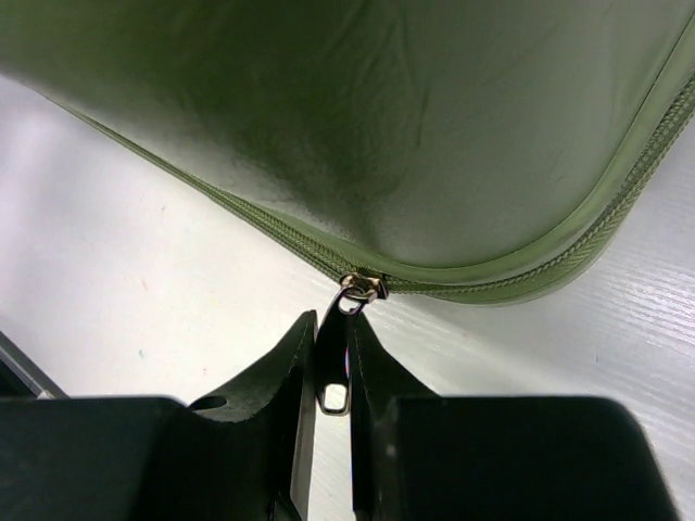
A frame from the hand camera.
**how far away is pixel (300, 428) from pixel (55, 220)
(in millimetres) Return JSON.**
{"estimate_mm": 451}

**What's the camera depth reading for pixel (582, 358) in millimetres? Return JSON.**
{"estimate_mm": 206}

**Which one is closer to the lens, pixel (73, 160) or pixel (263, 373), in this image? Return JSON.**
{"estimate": "pixel (263, 373)"}

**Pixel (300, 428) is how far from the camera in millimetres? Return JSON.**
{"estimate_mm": 90}

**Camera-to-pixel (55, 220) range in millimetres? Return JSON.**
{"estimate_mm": 430}

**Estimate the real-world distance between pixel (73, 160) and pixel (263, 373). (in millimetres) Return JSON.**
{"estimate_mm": 446}

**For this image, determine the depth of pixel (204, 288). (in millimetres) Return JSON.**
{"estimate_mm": 324}

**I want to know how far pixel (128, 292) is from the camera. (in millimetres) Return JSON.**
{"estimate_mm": 364}

